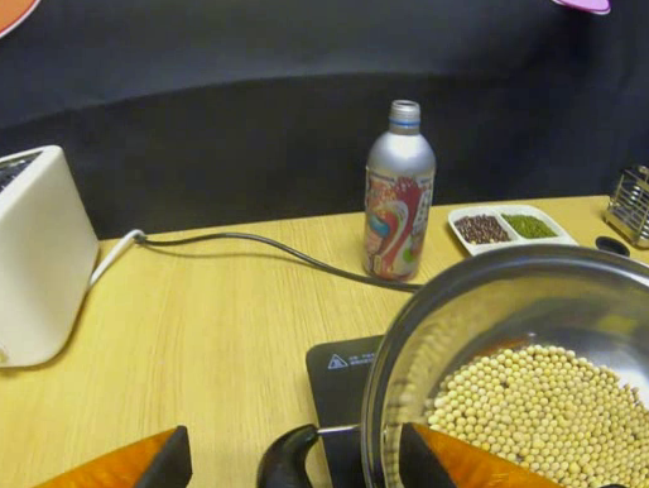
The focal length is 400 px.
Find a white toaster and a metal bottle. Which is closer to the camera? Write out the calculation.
White toaster: pixel (4, 253), depth ≈ 22.4 cm
Metal bottle: pixel (398, 192), depth ≈ 30.8 cm
Compare the depths: 22.4 < 30.8
Closer to the camera: white toaster
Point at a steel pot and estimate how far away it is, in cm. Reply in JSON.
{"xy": [635, 311], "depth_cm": 19.5}
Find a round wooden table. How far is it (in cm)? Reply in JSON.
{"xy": [182, 336], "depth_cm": 31.1}
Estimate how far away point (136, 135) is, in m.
0.49
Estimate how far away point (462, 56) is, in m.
0.50
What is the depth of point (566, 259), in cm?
20.4
